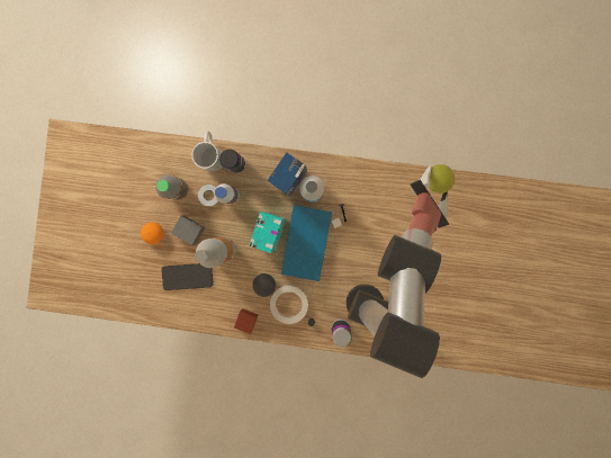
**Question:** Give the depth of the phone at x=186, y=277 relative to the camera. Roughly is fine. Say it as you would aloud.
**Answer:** One hundred sixty centimetres.

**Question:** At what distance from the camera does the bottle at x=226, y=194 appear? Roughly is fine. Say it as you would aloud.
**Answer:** One hundred forty-six centimetres.

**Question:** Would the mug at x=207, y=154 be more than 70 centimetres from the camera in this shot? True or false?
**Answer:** True.

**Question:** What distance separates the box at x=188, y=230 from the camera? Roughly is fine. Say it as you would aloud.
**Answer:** One hundred fifty-six centimetres.

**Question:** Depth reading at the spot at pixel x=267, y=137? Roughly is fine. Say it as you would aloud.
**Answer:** Two hundred thirty-six centimetres.

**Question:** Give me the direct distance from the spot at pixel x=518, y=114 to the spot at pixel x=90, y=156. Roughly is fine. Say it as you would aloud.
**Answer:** One hundred seventy-one centimetres.

